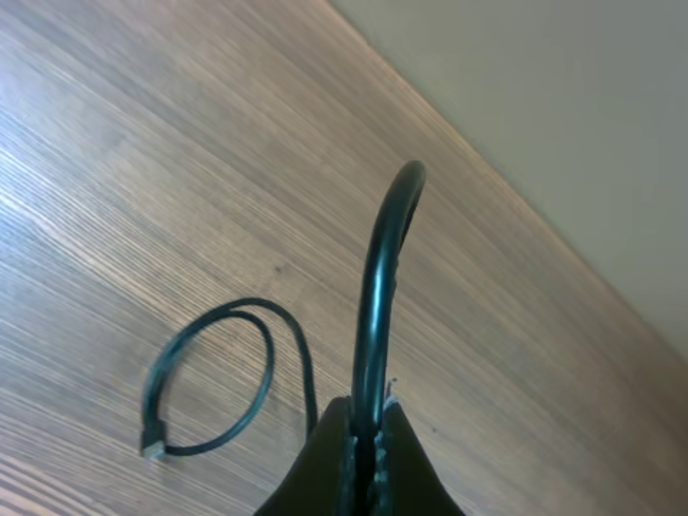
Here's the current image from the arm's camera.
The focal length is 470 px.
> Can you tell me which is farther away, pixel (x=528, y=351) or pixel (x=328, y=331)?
Pixel (x=528, y=351)
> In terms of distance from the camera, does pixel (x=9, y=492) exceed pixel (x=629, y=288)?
No
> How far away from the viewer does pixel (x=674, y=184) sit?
Around 49.7 cm
